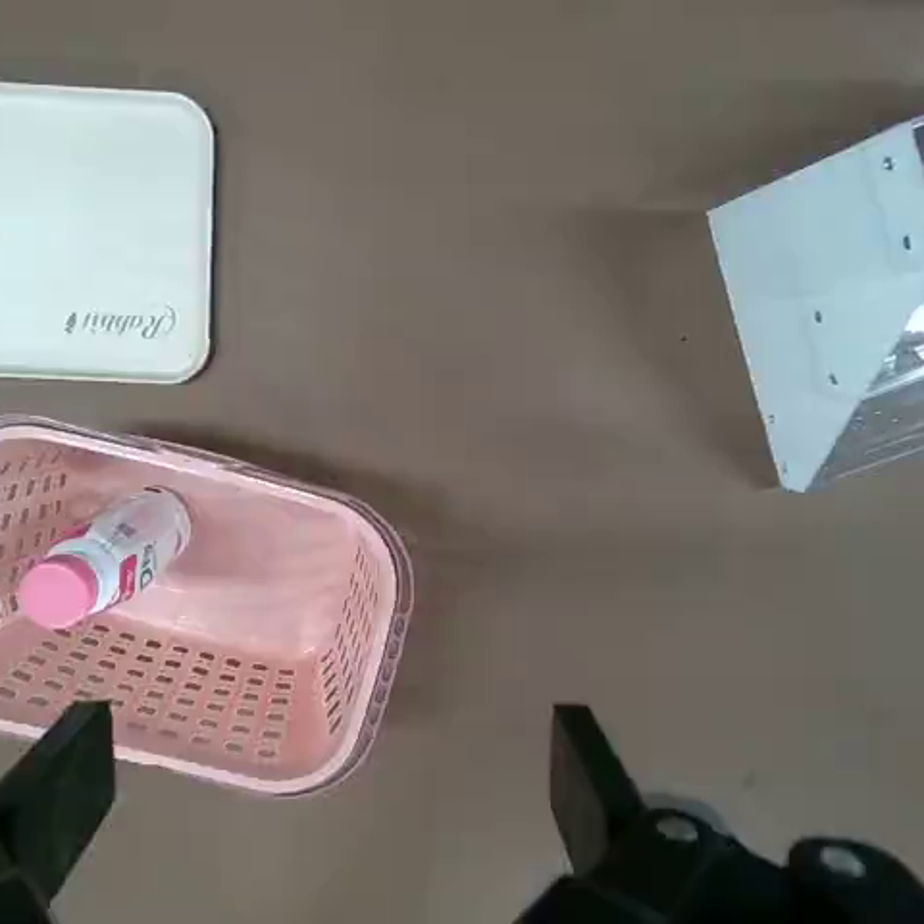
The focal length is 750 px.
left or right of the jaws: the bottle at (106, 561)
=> For the bottle at (106, 561), it's left.
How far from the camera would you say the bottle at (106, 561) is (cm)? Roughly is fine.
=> Roughly 44 centimeters from the viewpoint.
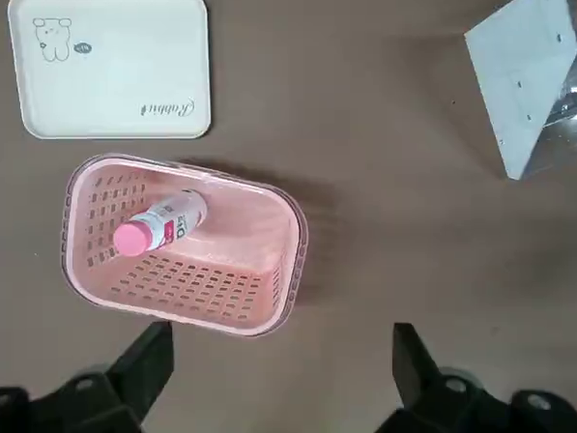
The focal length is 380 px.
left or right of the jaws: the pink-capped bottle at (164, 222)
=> For the pink-capped bottle at (164, 222), it's left.
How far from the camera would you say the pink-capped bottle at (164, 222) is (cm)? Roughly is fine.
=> Roughly 46 centimeters from the viewpoint.
